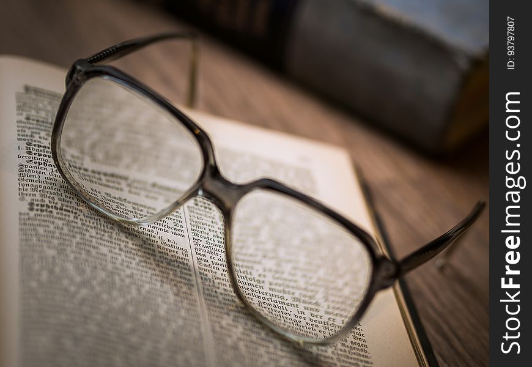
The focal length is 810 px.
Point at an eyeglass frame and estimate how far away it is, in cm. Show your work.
Position in the image: (228, 188)
Edges: (66, 77), (393, 282)
Size in pixels = sqrt((393 - 66)^2 + (282 - 77)^2) = 386 px
Real size ≈ 13.5 cm
Distance from the camera = focal length * real size / size in pixels = 810 * 13.5 / 386 = 28.3 cm
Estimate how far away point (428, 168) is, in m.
0.40
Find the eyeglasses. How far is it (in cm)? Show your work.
Position in the image: (256, 213)
Edges: (63, 97), (369, 302)
Size in pixels = sqrt((369 - 63)^2 + (302 - 97)^2) = 368 px
Real size ≈ 13.8 cm
Distance from the camera = focal length * real size / size in pixels = 810 * 13.8 / 368 = 30.4 cm
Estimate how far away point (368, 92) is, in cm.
40.8
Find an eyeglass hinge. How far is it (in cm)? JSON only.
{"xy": [387, 273], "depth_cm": 26.3}
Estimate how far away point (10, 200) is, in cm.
27.0
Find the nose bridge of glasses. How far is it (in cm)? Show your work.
Position in the image: (220, 189)
Edges: (203, 175), (236, 203)
Size in pixels = sqrt((236 - 203)^2 + (203 - 175)^2) = 43 px
Real size ≈ 1.5 cm
Distance from the camera = focal length * real size / size in pixels = 810 * 1.5 / 43 = 28.3 cm
